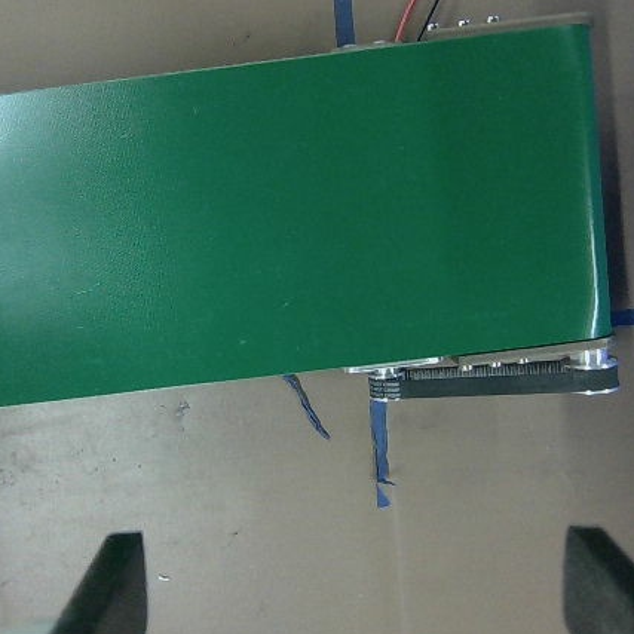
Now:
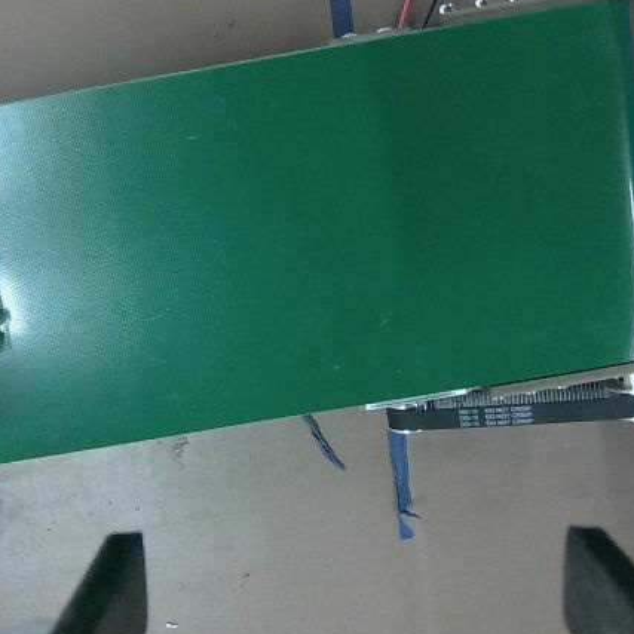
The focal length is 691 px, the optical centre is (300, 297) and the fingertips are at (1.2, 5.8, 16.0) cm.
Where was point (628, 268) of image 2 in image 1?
[585, 258]
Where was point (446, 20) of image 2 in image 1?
[431, 36]
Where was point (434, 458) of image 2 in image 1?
[411, 430]
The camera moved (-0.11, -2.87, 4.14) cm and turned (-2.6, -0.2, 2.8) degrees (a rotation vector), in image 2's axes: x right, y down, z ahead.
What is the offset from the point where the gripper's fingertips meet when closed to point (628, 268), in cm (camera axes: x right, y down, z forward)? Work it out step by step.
In image 1: (585, 258)
Lens distortion: small
Corrected for the turn = (585, 258) rotated by (2.6, 0.2, -2.8) degrees = (586, 212)
Parallax in y = 212 - 268 = -56 px
Pixels from centre = 212 - 297 = -85 px
Depth = (focal length * move down - pixels from centre * move ahead) / parallax = (691 * (-2.87) - (-85) * 4.14) / (-56) = (-1983.17 - (-351.9)) / (-56) = -1631.27 / (-56) = 29.1 cm
Right of the camera = (x - centre x) * depth / focal length = (628 - 300) * 29.1 / 691 = 13.8 cm
Down from the camera = (y - centre y) * depth / focal length = (268 - 297) * 29.1 / 691 = -1.2 cm
Offset = (right, down, depth) - fingertips = (13.8, -1.2, 29.1) - (1.2, 5.8, 16.0) = (12.6, -7.0, 13.1) cm
Would the fingertips close on that exact spot? no
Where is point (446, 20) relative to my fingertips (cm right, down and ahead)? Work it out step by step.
In image 1: (431, 36)
Lens distortion: small
Corrected for the turn = (431, 36) rotated by (2.6, 0.2, -2.8) degrees = (422, -7)
Parallax in y = -7 - 20 = -27 px
Pixels from centre = -7 - 297 = -304 px
Depth = (focal length * move down - pixels from centre * move ahead) / parallax = (691 * (-2.87) - (-304) * 4.14) / (-27) = (-1983.17 - (-1258.56)) / (-27) = -724.61 / (-27) = 26.8 cm
Right of the camera = (x - centre x) * depth / focal length = (446 - 300) * 26.8 / 691 = 5.7 cm
Down from the camera = (y - centre y) * depth / focal length = (20 - 297) * 26.8 / 691 = -10.7 cm
Offset = (right, down, depth) - fingertips = (5.7, -10.7, 26.8) - (1.2, 5.8, 16.0) = (4.5, -16.5, 10.8) cm
Would the fingertips close on that exact spot? no
